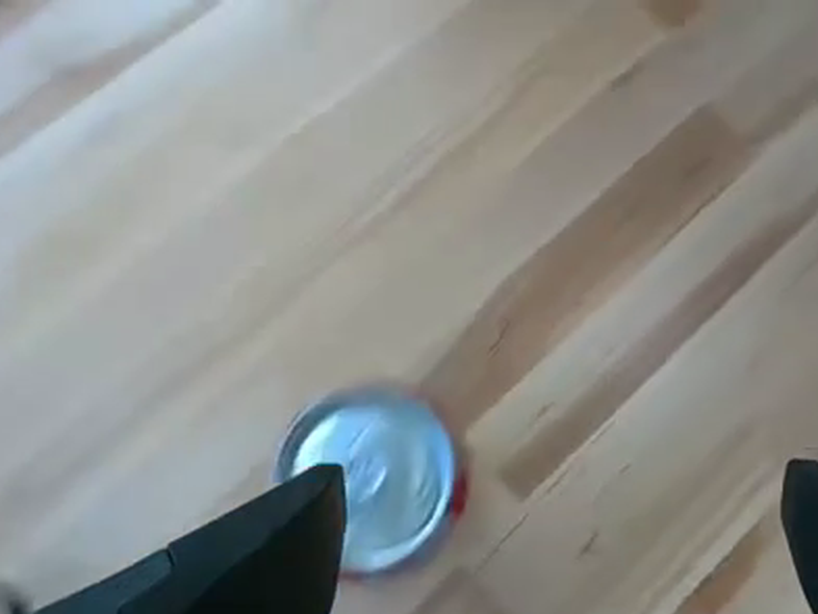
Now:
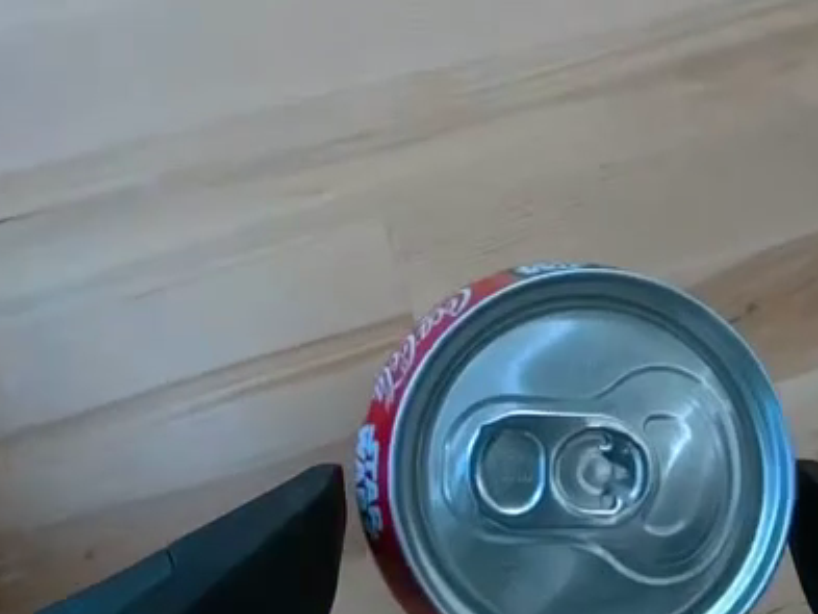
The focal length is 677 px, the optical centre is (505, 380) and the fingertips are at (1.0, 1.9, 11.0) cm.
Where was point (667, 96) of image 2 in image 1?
[403, 221]
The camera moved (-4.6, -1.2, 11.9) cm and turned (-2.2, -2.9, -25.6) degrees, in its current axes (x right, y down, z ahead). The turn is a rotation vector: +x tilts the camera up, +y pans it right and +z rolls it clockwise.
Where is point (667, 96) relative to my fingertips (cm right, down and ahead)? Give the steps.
Same point in image 1: (403, 221)
Lens distortion: small
Without the rotation = (403, 221) rotated by (2.2, 2.9, 25.6) degrees = (521, 173)
Disparity in x = 521 - 667 = -146 px
Pixels from centre = 521 - 505 = 16 px
Depth = (focal length * move right - pixels from centre * move ahead) / disparity = (677 * (-4.6) - 16 * 11.9) / (-146) = (-3114.2 - 190.4) / (-146) = -3304.6 / (-146) = 22.6 cm
Right of the camera ≈ 5.5 cm
Down from the camera ≈ -9.6 cm
Offset = (right, down, depth) - fingertips = (5.5, -9.6, 22.6) - (1.0, 1.9, 11.0) = (4.5, -11.5, 11.6) cm
Would the fingertips close on that exact spot? no
